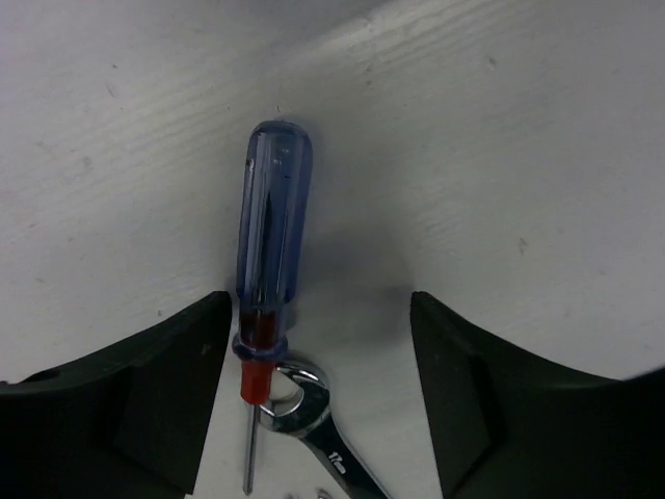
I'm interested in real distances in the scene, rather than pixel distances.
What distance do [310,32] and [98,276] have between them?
11.1 centimetres

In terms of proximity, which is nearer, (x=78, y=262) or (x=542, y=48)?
(x=542, y=48)

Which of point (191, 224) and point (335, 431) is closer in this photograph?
point (191, 224)

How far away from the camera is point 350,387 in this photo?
168 millimetres

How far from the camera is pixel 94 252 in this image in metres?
0.142

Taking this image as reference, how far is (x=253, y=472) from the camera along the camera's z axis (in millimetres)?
184

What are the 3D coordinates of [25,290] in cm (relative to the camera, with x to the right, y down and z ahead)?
(-11.4, 1.3, 14.7)

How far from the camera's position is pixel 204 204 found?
0.450 ft

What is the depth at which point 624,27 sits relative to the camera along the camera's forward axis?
121mm

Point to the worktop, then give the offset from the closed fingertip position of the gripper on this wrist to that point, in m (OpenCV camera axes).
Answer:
[500, 156], offset (0.061, -0.049, -0.015)

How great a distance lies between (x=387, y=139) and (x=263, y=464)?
0.494ft

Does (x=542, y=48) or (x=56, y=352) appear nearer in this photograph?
(x=542, y=48)

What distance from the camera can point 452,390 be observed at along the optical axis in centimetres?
9.4

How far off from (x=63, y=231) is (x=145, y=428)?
0.091 m

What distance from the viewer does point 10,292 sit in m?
0.148

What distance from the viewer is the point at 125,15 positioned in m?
0.116

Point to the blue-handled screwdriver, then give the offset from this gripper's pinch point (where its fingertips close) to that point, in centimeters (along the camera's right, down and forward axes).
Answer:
(271, 234), offset (-1.4, -2.3, -2.2)

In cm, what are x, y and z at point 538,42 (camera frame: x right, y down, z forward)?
(6.2, -6.4, 12.1)
